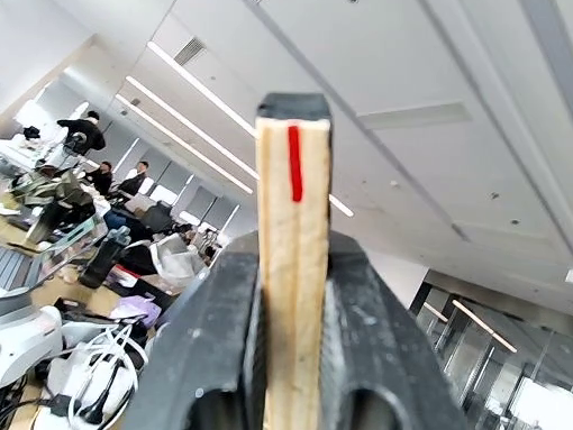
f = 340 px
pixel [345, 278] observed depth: 6.8cm.
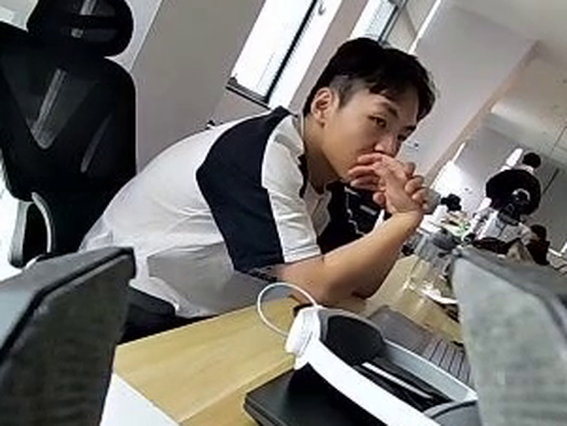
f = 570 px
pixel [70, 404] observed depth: 7.5cm.
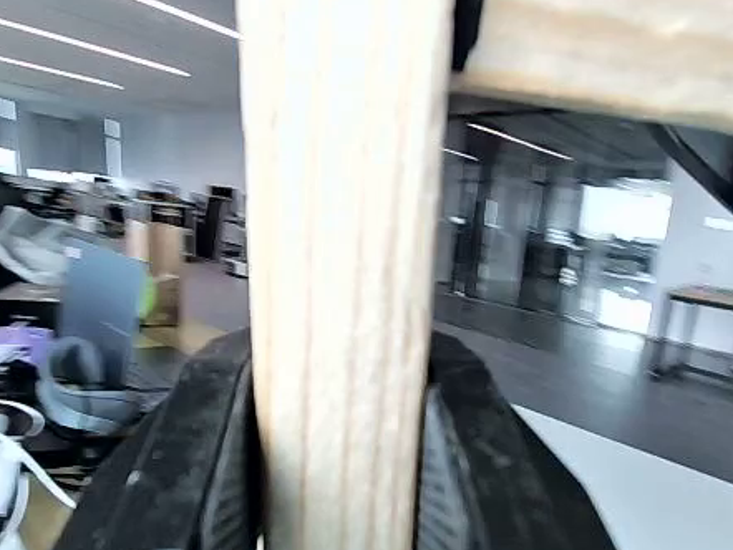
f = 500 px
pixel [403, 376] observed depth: 6.6cm.
